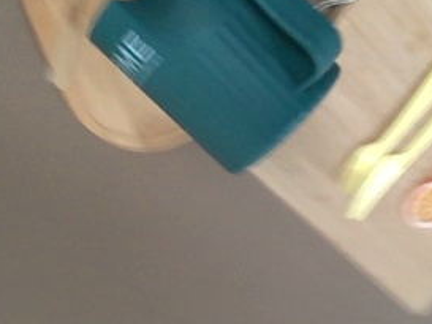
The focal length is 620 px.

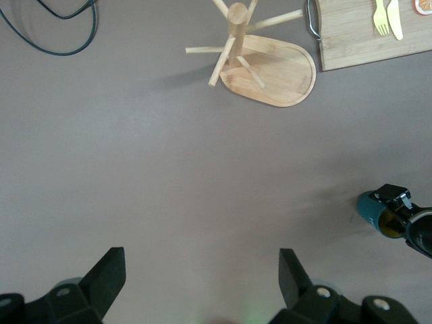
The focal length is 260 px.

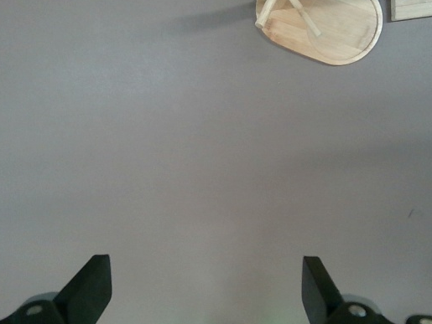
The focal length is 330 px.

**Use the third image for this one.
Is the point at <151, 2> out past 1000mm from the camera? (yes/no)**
no

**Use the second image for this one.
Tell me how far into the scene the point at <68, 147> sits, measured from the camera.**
I'd say 646mm.

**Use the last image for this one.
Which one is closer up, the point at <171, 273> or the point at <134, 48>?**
The point at <134, 48>, it seems.

